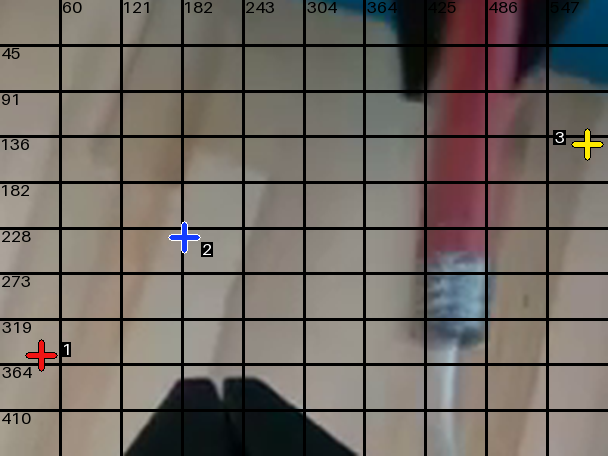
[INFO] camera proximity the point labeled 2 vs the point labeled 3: the point labeled 2
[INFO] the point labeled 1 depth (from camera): 25.7 cm
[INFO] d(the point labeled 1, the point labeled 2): 5.0 cm
